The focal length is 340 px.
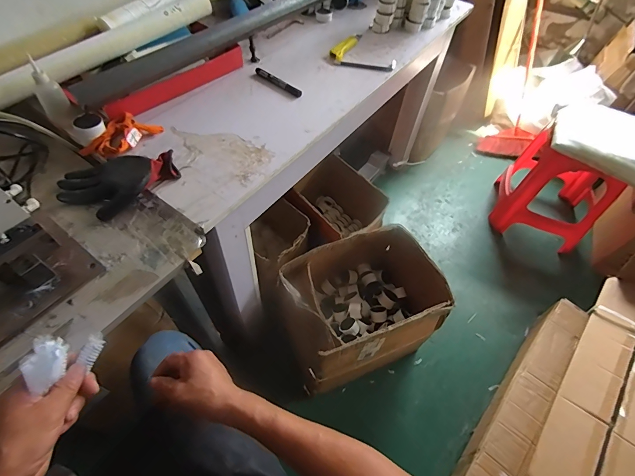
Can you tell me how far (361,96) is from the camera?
847 mm

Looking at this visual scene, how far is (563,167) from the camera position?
1.290m

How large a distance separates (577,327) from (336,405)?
85.5 centimetres

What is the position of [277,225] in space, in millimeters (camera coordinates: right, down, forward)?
(-159, -48, 1361)

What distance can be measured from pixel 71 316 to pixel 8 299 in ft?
0.303

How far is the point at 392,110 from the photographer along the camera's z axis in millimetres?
1588

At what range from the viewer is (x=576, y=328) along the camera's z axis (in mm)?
1147

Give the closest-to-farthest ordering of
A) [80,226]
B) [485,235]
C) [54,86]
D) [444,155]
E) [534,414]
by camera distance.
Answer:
[80,226] → [54,86] → [534,414] → [485,235] → [444,155]

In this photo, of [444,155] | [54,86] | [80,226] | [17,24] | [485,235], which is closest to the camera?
[80,226]

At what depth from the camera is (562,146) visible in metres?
1.230

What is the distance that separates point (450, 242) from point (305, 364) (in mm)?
896

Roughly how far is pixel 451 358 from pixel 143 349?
1.015m

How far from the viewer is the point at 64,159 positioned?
70.3 centimetres

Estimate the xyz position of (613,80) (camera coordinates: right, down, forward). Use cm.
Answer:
(149.3, -79.5, 172.9)

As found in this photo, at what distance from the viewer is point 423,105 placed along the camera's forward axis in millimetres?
1566

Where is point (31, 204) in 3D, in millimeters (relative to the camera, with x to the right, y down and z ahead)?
(-478, -55, 572)

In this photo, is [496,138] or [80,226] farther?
[496,138]

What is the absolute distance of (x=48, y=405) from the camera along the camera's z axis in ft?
1.239

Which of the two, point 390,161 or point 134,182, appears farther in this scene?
point 390,161

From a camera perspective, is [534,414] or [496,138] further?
[496,138]

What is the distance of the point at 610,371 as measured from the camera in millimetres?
902

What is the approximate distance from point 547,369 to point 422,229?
2.338 ft

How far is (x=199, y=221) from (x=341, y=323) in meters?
0.642
